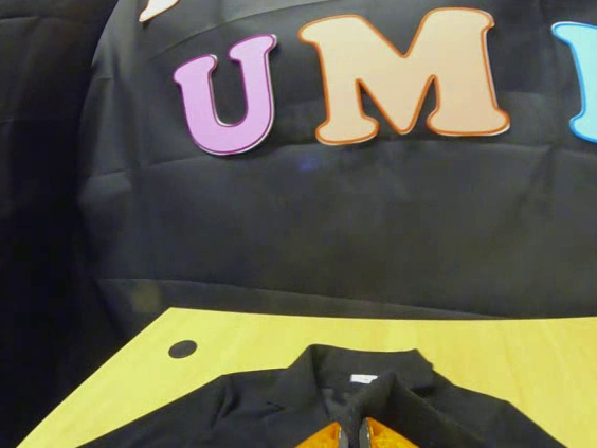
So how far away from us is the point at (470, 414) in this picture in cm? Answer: Around 29.8 cm.
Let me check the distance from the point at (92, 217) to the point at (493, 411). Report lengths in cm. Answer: Around 121.2 cm.
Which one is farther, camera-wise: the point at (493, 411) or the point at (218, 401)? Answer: The point at (218, 401).
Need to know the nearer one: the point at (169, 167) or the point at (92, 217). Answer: The point at (169, 167).
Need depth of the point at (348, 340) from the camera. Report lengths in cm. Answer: Around 52.2 cm.
